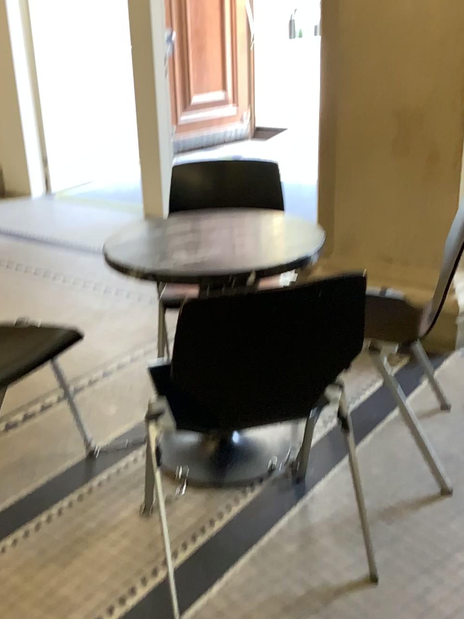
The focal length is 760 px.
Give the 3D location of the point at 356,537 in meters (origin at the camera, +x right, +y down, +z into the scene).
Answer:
(0.33, 0.61, 2.06)

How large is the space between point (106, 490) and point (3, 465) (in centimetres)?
38

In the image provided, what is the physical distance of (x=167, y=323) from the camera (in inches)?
109

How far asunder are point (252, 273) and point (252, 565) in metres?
0.75

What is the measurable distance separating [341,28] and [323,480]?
5.95 feet

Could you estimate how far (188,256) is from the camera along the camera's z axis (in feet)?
6.67

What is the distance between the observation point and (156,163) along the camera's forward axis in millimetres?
2856

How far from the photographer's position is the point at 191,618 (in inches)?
70.7

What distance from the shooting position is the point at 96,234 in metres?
4.91

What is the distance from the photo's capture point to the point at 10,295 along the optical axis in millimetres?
3946

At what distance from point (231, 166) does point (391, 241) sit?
843 millimetres

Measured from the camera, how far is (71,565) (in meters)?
1.98

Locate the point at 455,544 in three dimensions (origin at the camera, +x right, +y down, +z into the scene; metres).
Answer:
(0.59, 0.62, 2.02)

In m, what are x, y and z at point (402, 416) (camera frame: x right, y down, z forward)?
(0.53, 0.33, 2.37)

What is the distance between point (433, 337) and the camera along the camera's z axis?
10.1ft

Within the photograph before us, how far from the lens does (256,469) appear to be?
2.34 m

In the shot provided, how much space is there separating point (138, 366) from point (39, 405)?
49 centimetres

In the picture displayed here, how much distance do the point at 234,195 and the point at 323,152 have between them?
811 mm
